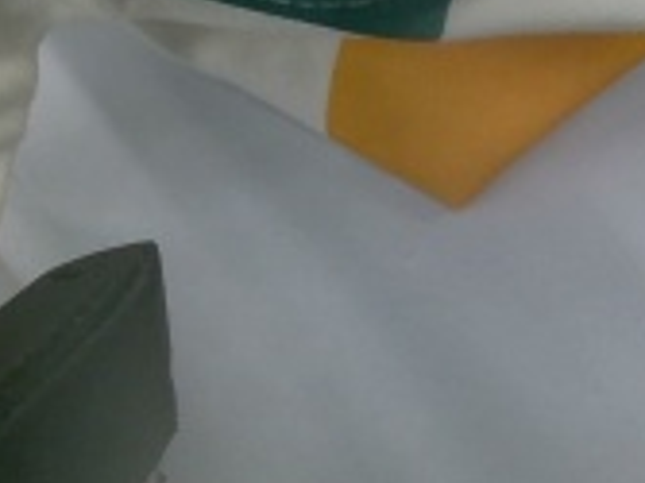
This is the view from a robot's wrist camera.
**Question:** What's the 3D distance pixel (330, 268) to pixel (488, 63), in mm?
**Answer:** 69 millimeters.

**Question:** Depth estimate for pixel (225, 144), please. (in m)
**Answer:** 0.220 meters.

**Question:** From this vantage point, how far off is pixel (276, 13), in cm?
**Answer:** 13.8 centimeters.

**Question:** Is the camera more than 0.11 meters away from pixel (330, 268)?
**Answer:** Yes.

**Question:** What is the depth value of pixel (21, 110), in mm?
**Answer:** 152 millimeters.

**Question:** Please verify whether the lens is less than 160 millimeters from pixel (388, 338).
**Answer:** No.

